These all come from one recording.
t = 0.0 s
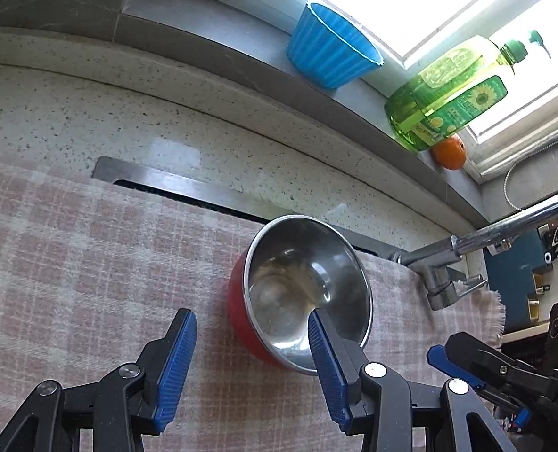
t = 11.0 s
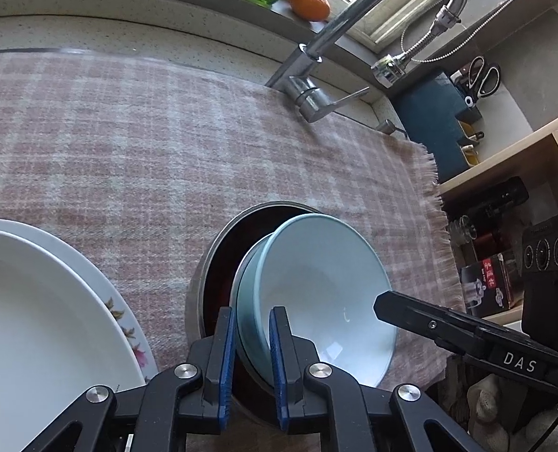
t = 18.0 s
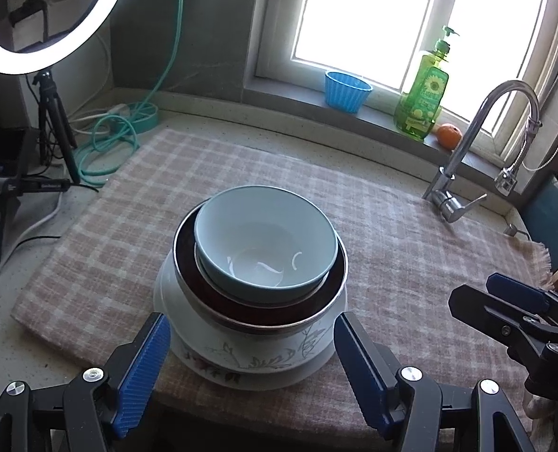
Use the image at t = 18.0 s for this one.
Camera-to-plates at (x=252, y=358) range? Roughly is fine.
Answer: 0.22 metres.
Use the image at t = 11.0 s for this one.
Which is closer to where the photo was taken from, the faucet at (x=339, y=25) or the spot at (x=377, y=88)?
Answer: The faucet at (x=339, y=25).
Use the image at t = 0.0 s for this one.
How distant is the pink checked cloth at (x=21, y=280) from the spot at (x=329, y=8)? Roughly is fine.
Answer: 0.42 metres.
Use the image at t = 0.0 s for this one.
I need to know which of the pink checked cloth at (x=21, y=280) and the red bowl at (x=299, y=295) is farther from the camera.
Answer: The red bowl.
